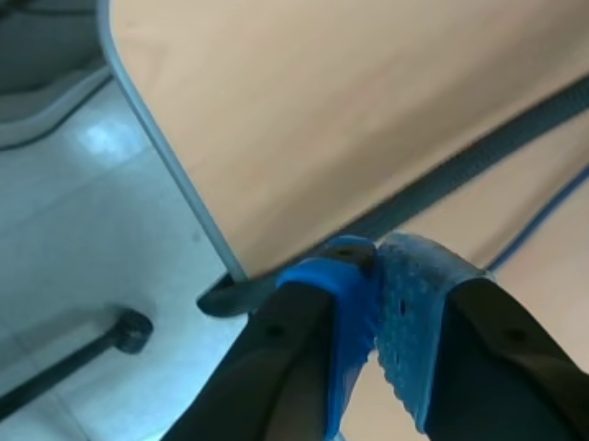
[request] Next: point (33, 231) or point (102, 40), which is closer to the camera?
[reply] Point (102, 40)
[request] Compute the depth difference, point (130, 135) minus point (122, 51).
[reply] Approx. 81.6 centimeters
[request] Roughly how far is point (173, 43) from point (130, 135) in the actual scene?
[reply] Approx. 85.2 centimeters
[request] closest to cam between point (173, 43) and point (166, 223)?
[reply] Point (173, 43)
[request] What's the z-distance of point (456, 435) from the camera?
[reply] Approx. 9.8 centimeters
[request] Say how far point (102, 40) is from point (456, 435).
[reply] Approx. 28.4 centimeters
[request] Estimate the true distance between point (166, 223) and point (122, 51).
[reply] Approx. 87.4 centimeters
